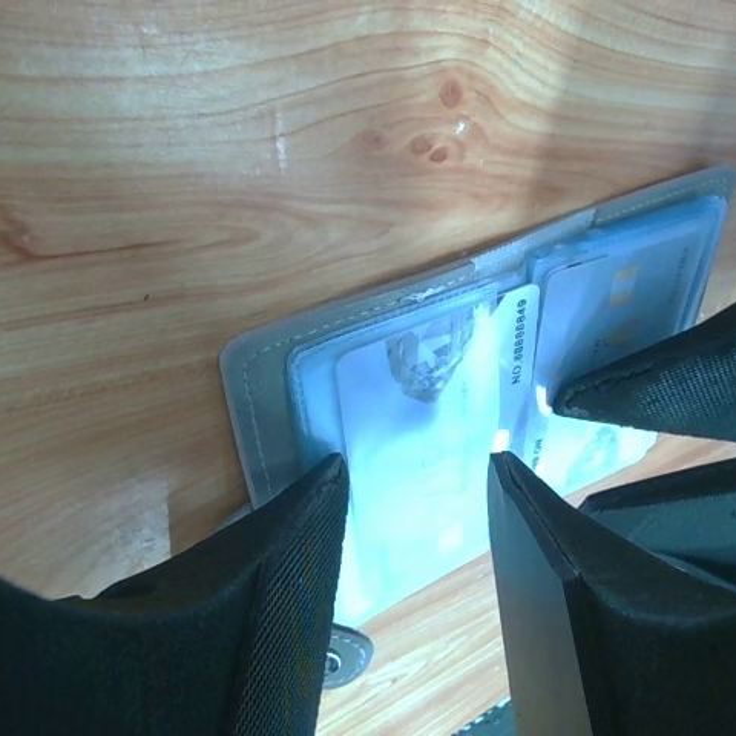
| the card holder at (x=404, y=379) along-axis offset from fingertips | 14 mm |
| L/R offset from the jaws to the card holder at (x=404, y=379) | left by 2 mm |
